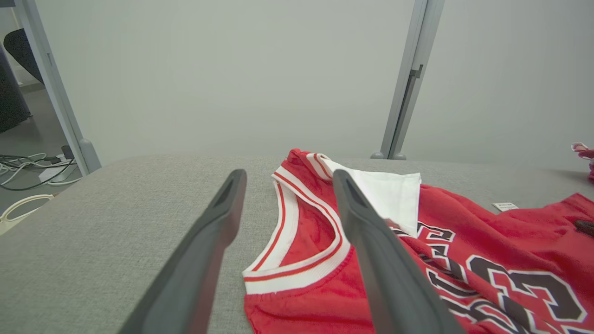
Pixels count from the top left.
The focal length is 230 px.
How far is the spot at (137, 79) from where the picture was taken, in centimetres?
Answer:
61.3 centimeters.
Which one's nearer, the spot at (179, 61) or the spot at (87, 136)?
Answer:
The spot at (179, 61).
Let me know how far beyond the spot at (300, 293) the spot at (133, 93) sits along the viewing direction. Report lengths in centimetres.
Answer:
46.4 centimeters.
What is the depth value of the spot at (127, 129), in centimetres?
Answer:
68.7 centimeters.
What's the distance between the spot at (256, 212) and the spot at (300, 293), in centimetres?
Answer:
11.4 centimeters.
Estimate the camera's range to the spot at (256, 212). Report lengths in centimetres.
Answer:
26.4 centimeters.
